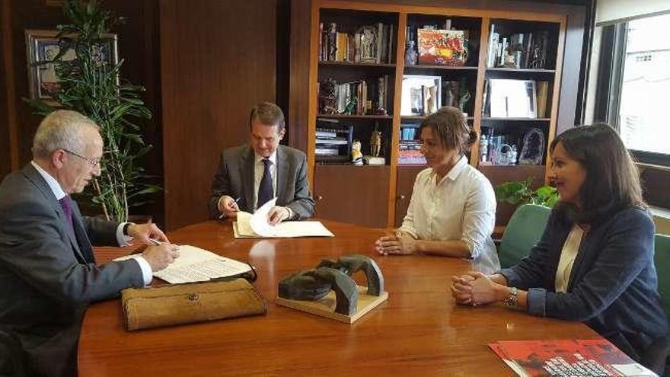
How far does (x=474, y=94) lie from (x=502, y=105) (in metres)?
0.27

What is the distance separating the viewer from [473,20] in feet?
12.5

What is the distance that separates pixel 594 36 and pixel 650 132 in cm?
85

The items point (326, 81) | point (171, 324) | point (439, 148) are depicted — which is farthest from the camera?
point (326, 81)

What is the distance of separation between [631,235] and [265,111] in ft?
5.48

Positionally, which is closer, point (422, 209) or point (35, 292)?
point (35, 292)

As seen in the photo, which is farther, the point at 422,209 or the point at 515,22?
the point at 515,22

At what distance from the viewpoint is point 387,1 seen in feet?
11.6

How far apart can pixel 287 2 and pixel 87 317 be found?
9.35 ft

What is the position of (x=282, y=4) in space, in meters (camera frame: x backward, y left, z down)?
(-3.62, 0.36, -1.27)

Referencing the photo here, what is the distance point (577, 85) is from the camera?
3.95 metres

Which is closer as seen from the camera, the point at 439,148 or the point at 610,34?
the point at 439,148

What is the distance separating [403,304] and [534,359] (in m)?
0.38

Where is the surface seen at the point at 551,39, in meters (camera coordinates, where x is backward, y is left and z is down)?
(-3.93, -1.62, -1.12)

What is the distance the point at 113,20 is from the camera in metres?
3.35

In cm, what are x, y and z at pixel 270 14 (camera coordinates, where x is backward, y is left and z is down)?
(-339, 42, -112)

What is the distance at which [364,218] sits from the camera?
3.80m

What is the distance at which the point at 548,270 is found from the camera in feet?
5.48

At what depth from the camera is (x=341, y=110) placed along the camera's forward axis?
3773 millimetres

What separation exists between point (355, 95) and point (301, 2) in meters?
0.77

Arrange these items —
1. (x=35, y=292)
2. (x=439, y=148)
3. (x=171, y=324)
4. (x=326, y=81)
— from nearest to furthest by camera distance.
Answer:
1. (x=171, y=324)
2. (x=35, y=292)
3. (x=439, y=148)
4. (x=326, y=81)

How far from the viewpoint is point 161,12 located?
10.5 feet

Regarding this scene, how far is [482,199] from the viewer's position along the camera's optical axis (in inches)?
79.1
